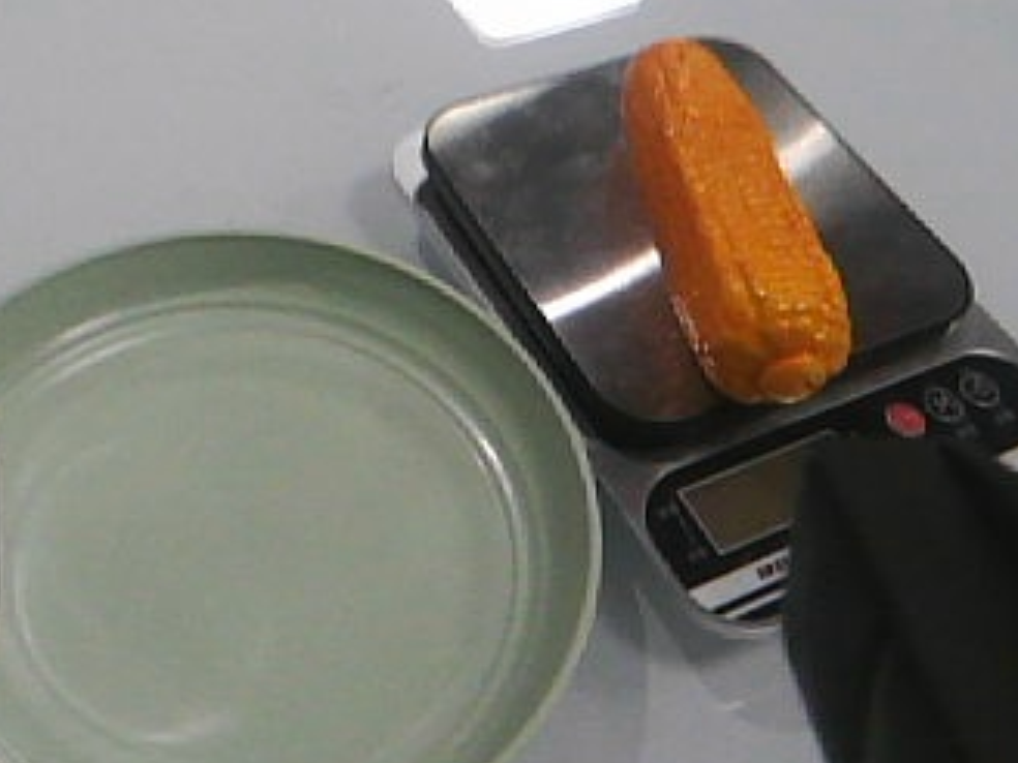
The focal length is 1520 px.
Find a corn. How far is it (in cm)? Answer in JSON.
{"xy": [752, 274], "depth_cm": 41.0}
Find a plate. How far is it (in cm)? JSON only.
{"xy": [296, 491], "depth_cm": 43.5}
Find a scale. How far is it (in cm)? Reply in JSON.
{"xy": [516, 181], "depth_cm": 48.3}
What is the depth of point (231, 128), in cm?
54.8
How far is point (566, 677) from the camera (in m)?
0.375
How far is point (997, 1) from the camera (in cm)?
63.8
